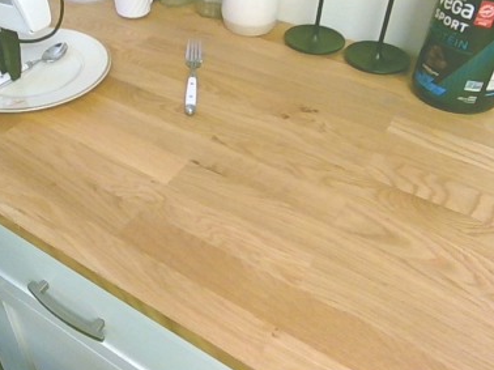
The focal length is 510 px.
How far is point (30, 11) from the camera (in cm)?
66.0
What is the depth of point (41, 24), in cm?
67.9
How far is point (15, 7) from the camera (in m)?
0.662
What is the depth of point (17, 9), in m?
0.656
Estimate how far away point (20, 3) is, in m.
0.646
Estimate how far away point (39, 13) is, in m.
0.673
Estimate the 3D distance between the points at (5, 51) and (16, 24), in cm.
8.0
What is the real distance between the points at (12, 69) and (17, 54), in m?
0.025
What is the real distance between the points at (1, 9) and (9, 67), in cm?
10.8
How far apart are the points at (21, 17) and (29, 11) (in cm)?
1.5
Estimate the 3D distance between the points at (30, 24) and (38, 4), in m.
0.028
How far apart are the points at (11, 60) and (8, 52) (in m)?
0.015
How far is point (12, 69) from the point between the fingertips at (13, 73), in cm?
2.1
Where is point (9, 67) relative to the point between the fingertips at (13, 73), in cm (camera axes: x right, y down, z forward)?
0.3, -0.7, -2.7
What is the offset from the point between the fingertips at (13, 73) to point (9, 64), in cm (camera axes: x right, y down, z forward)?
0.4, -1.0, -3.0
